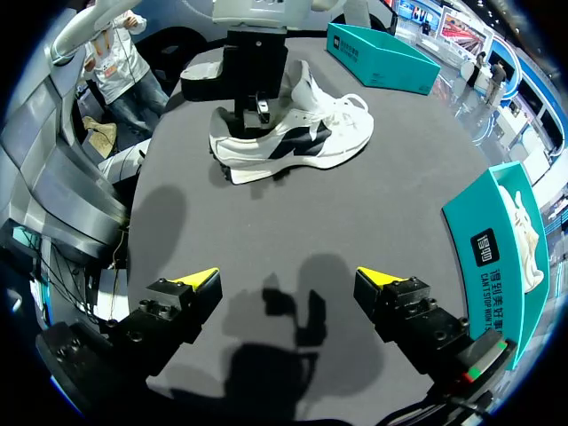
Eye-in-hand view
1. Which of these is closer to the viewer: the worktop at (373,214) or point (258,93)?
point (258,93)
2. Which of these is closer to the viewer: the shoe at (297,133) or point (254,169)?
the shoe at (297,133)
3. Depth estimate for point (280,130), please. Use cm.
24.6 cm
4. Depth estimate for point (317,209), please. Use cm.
28.5 cm
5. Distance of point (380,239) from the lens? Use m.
0.260 m
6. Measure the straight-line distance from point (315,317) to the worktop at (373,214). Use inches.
7.0 in
